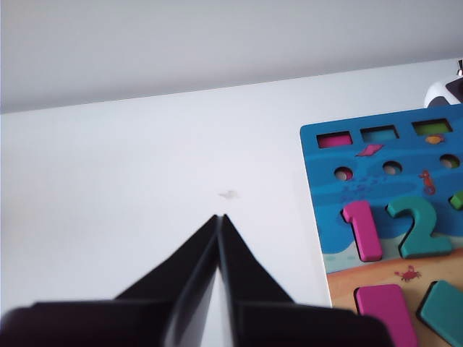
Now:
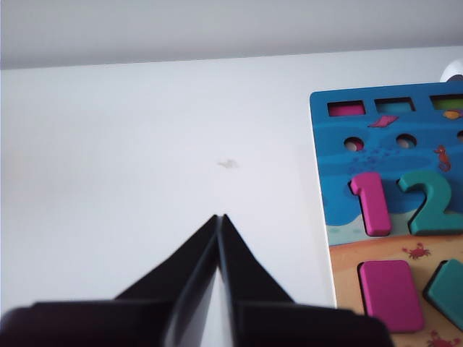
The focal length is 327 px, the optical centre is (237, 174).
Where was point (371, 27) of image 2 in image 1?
[357, 52]
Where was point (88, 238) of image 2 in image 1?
[100, 277]
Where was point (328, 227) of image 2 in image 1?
[324, 255]
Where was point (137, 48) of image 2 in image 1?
[137, 86]
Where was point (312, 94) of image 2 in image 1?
[301, 127]
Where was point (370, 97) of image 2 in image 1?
[356, 127]
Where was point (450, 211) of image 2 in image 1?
[437, 234]
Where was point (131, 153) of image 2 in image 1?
[136, 190]
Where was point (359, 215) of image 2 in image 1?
[352, 242]
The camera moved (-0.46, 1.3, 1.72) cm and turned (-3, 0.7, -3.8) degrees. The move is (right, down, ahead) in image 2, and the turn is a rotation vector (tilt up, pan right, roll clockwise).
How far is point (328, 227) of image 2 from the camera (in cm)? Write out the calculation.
Match in image 1: (324, 255)
Lens distortion: small
With the camera's turn undone = (324, 255) rotated by (3, -0.7, 3.8) degrees = (314, 242)
Parallax in y = 242 - 227 = 15 px
Pixels from centre = 242 - 174 = 68 px
Depth = (focal length * move down - pixels from centre * move ahead) / parallax = (327 * 1.3 - 68 * 1.72) / 15 = (425.1 - 116.96) / 15 = 308.14 / 15 = 20.5 cm
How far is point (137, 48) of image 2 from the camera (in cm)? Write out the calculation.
Match in image 1: (137, 86)
Lens distortion: small
With the camera's turn undone = (137, 86) rotated by (3, -0.7, 3.8) degrees = (138, 60)
Parallax in y = 60 - 48 = 12 px
Pixels from centre = 60 - 174 = -114 px
Depth = (focal length * move down - pixels from centre * move ahead) / parallax = (327 * 1.3 - (-114) * 1.72) / 12 = (425.1 - (-196.08)) / 12 = 621.18 / 12 = 51.8 cm
